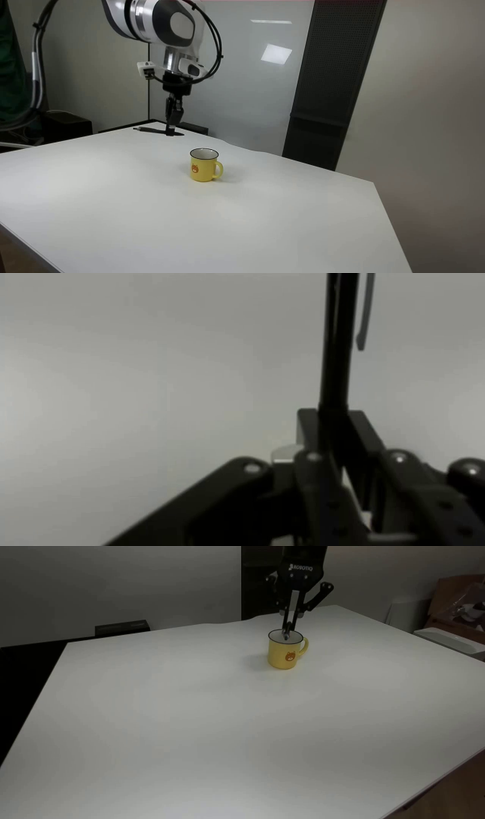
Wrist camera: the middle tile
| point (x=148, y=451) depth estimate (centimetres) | 33.8 |
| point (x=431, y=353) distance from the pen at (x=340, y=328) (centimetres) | 20.9 |
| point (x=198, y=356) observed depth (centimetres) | 32.0 |
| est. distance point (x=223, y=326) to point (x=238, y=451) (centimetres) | 9.7 |
